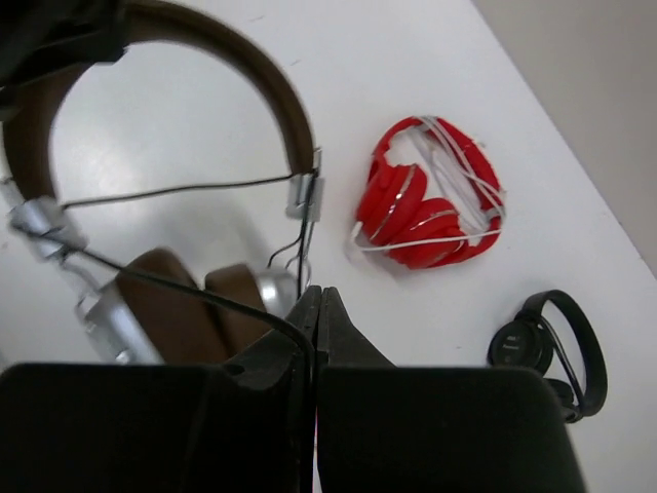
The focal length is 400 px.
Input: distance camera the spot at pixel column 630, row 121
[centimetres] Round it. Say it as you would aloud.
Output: fifty-two centimetres
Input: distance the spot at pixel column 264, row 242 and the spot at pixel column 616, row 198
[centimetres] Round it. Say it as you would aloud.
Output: fifty-two centimetres
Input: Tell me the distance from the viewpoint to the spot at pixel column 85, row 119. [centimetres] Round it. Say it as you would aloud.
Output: thirty-seven centimetres
